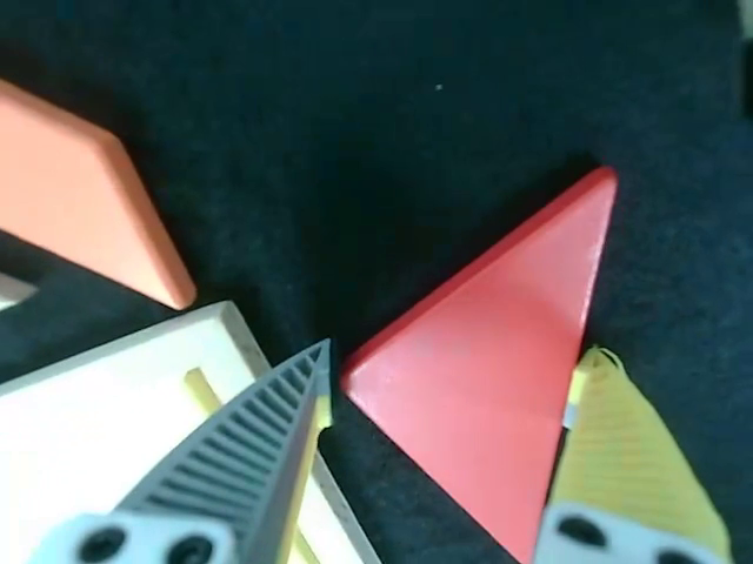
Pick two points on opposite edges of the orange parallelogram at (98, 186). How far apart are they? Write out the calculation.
Real span: about 2.6 cm
Edges: (64, 257), (120, 142)
Span in the image = sqrt((120 - 64)^2 + (257 - 142)^2) = 128 px
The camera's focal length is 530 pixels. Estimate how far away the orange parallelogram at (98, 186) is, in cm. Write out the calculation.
Depth = focal length * real span / span in the image = 530 * 2.6 / 128 = 10.8 cm
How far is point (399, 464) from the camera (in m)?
0.131
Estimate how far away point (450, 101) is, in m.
0.096
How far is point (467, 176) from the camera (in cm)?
10.2
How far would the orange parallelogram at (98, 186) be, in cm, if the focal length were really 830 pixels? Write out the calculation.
Depth = focal length * real span / span in the image = 830 * 2.6 / 128 = 16.9 cm
